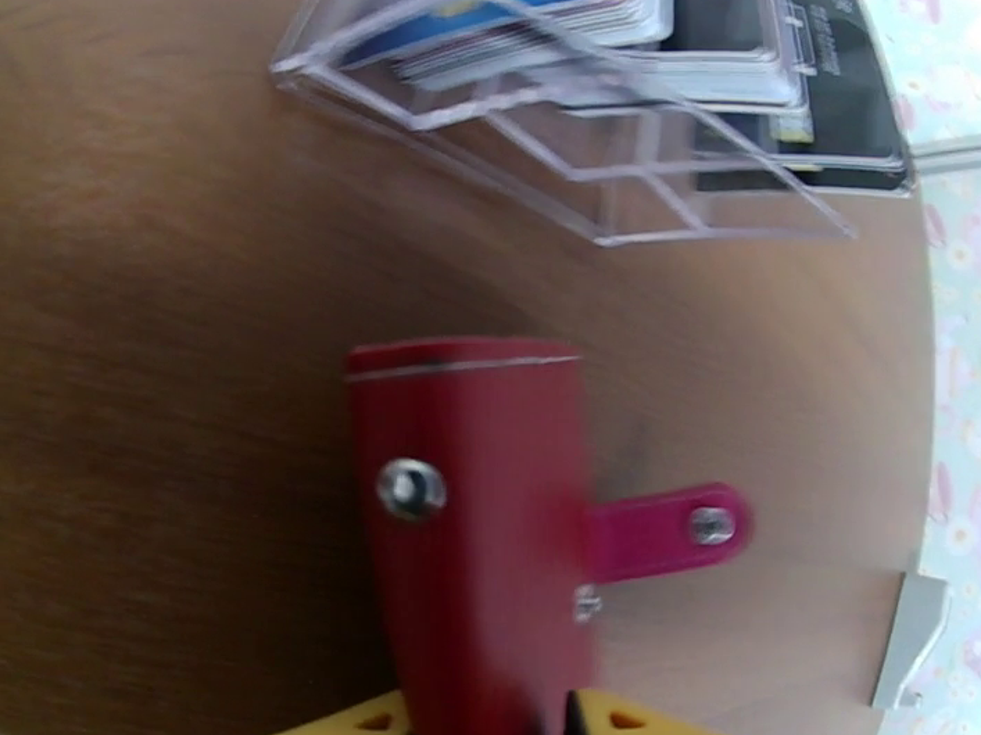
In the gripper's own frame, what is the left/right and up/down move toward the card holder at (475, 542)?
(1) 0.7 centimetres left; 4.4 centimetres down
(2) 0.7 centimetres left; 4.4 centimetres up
2
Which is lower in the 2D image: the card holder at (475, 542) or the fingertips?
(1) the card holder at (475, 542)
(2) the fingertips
2
